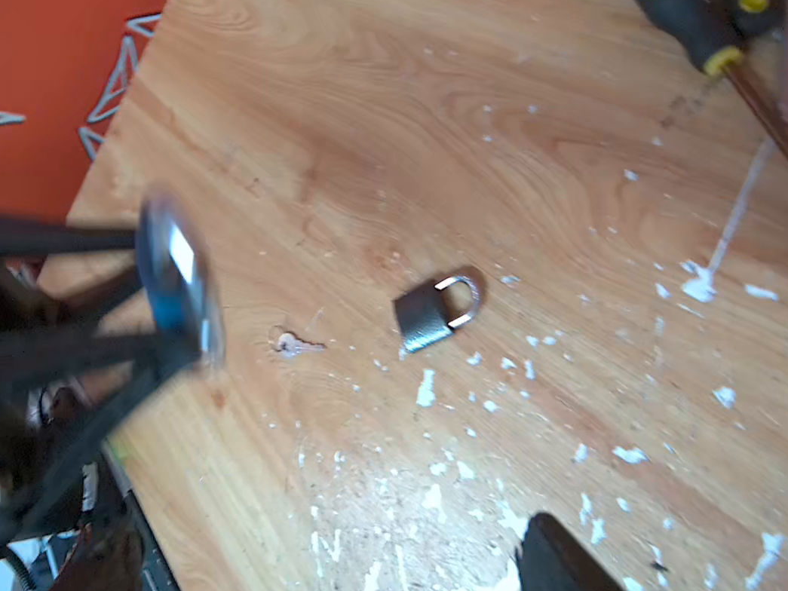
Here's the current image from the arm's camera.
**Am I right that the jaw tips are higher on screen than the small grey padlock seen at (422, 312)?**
nope

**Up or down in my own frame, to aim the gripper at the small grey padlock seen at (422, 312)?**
down

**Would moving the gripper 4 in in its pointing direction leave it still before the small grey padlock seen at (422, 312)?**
yep

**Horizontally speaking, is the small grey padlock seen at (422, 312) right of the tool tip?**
yep

